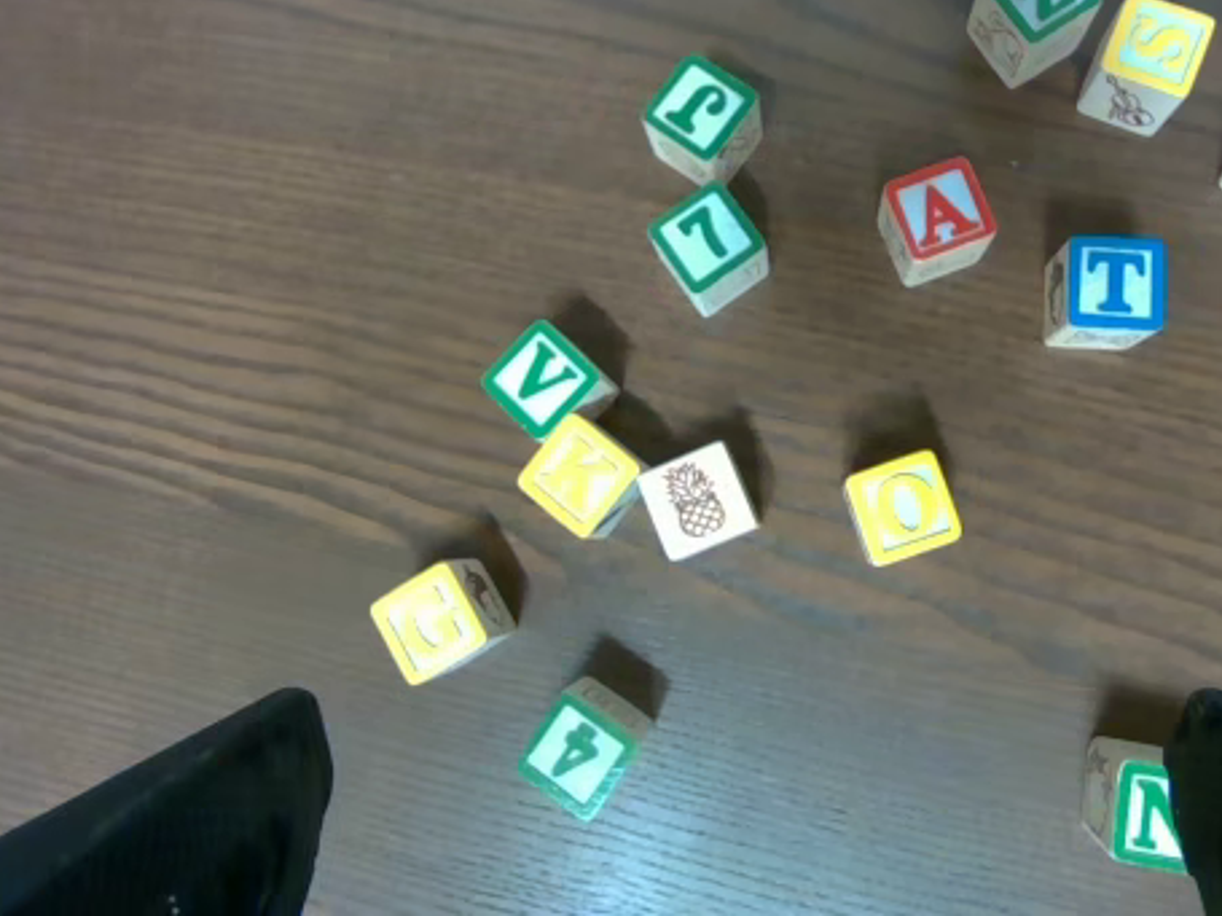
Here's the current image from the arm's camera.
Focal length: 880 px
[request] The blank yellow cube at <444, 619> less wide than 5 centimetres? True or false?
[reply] True
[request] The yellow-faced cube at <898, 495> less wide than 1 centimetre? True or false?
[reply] False
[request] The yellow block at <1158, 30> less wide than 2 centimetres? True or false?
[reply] False
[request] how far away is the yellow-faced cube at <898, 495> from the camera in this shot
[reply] About 27.5 centimetres from the camera.
